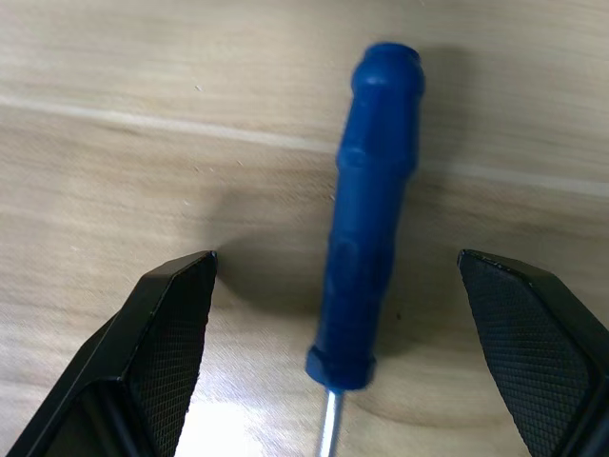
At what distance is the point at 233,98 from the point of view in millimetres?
104

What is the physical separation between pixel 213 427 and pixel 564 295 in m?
0.091

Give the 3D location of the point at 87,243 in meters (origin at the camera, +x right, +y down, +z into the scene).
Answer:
(-0.060, 0.004, 0.103)

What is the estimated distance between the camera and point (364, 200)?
0.291 feet

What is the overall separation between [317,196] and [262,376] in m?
0.052

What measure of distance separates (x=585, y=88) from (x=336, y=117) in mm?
72

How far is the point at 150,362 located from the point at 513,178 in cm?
10.1

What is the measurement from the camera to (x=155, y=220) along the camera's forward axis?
0.341 ft

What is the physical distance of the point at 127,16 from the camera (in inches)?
4.12

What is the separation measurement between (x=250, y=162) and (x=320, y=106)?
2.5cm

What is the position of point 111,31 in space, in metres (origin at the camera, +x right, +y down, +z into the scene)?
(-0.054, -0.056, 0.104)

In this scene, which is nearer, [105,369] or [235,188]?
[105,369]

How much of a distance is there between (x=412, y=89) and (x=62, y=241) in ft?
0.333

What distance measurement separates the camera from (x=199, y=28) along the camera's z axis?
104 mm

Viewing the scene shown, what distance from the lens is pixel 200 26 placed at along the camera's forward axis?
0.340ft

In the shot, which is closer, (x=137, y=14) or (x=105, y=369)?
(x=105, y=369)

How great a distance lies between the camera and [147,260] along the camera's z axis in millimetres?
104

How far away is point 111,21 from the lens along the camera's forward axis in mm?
105

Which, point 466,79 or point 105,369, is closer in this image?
point 105,369

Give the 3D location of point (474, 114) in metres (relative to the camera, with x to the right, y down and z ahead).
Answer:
(0.048, -0.033, 0.105)

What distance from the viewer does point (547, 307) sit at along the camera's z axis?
6.7cm
